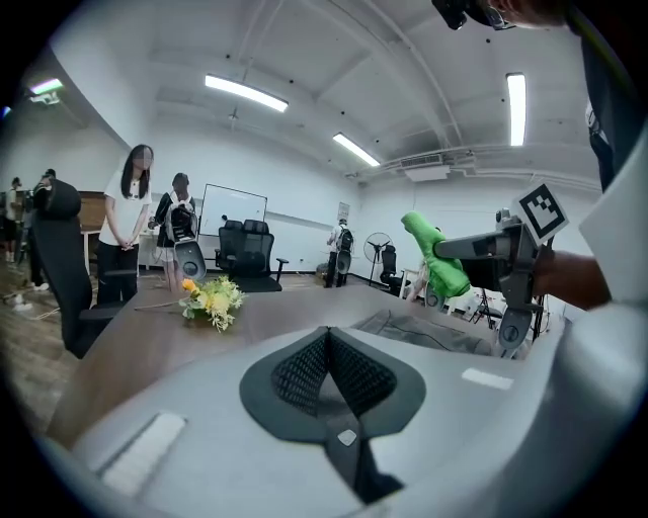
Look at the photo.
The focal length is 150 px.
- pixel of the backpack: x=425, y=328
